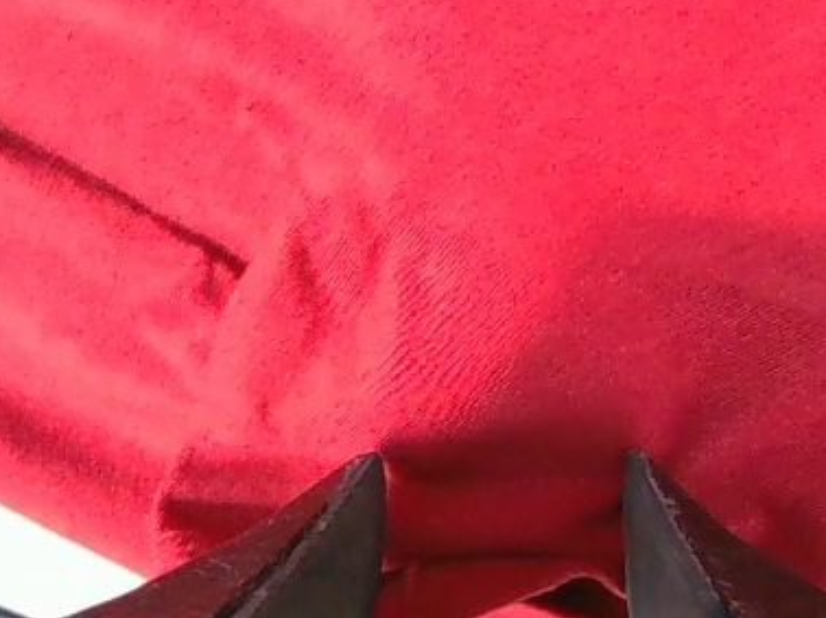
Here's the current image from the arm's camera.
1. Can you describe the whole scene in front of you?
I see a close-up of wrinkled red fabric covering nearly the whole view, bright in some parts and shadowed toward the lower right. Two dark gripper fingers reach in from the bottom with a gap between them, and a small bright white area shows at the lower left.
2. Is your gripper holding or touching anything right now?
My two fingers are open at the fabric, and I can't tell for sure whether they are touching it, but they aren't clamped shut on it.
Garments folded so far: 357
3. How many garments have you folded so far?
357 garments
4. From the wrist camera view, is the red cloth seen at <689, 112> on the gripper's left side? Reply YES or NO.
NO
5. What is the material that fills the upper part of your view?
Red cloth
